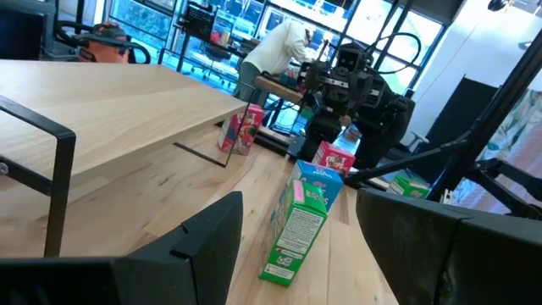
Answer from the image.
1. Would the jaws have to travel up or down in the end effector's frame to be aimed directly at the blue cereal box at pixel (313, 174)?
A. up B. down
B. down
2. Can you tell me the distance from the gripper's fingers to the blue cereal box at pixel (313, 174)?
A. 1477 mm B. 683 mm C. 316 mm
C. 316 mm
